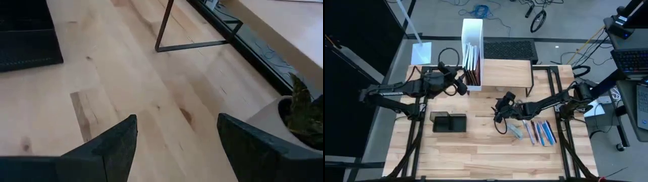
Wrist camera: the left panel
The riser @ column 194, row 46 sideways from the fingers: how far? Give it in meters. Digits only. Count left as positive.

-0.056

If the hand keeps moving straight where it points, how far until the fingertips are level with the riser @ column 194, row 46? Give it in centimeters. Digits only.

26.9

